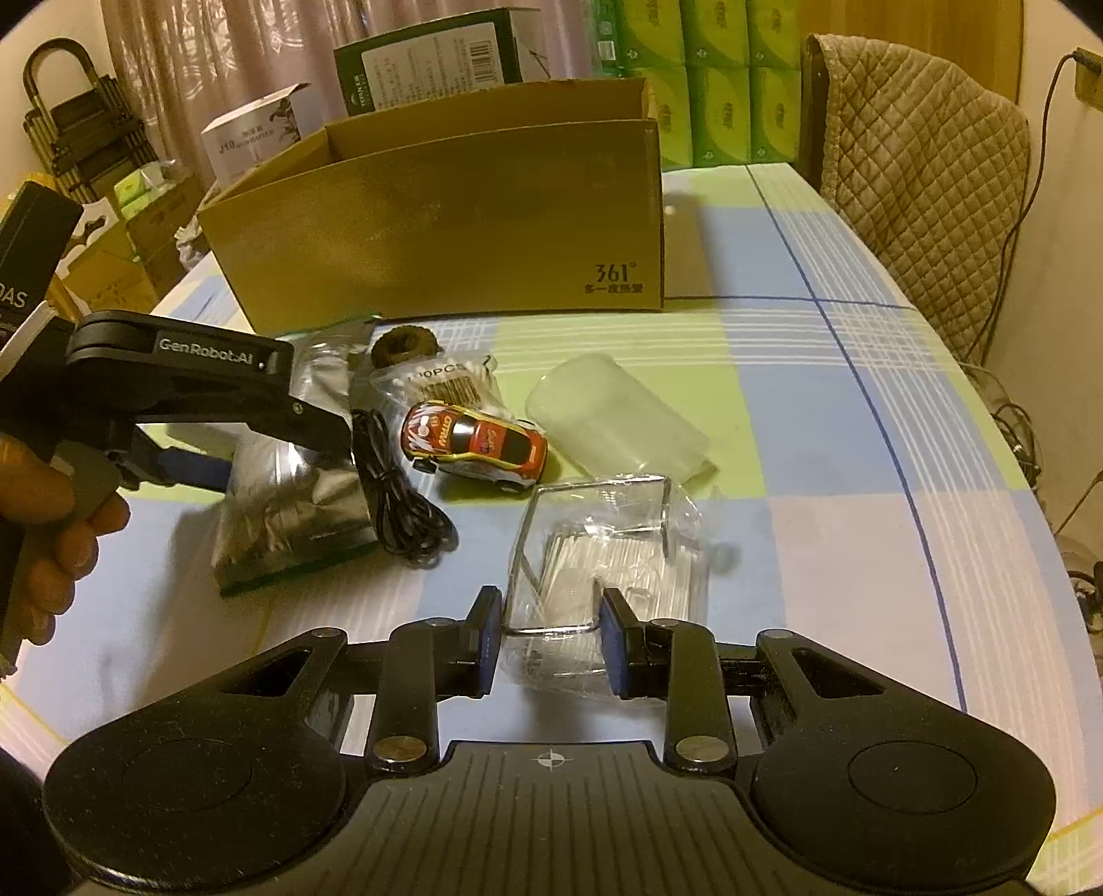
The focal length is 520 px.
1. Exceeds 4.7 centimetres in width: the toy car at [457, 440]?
No
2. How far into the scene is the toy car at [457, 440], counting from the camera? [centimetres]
Approximately 21.9 centimetres.
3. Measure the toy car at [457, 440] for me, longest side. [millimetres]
It comes to about 65 millimetres.
